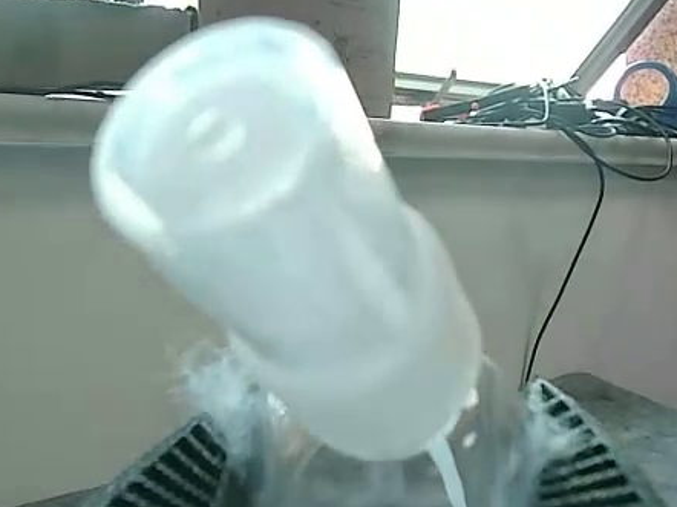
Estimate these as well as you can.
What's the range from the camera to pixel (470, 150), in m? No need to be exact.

0.65 meters

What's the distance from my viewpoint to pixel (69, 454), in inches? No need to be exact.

19 inches

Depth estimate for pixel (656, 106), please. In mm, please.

820 millimeters

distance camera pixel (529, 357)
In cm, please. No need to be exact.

76 centimeters

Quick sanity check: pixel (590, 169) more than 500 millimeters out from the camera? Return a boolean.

True

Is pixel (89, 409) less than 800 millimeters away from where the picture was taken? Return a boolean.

True

